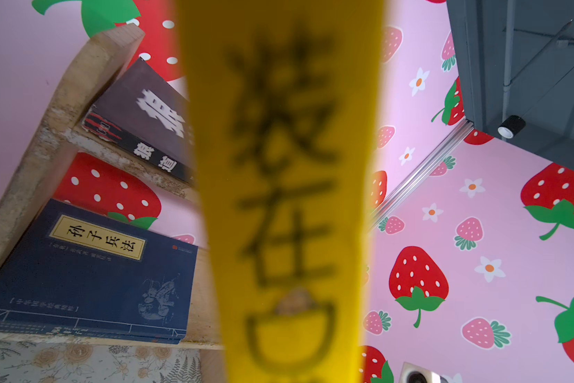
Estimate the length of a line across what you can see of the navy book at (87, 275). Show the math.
Physical size ≈ 13.8 cm
Edge pixels: (84, 335), (92, 212)
Apparent size = sqrt((92 - 84)^2 + (335 - 212)^2) = 123 px
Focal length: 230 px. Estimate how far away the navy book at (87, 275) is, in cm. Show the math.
Distance from the camera = focal length * physical size / apparent size = 230 * 13.8 / 123 = 25.8 cm
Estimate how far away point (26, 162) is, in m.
0.159
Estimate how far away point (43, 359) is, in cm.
38.0
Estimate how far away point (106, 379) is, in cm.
41.8
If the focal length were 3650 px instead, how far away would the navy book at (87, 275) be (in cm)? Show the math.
Distance from the camera = focal length * physical size / apparent size = 3650 * 13.8 / 123 = 409.5 cm
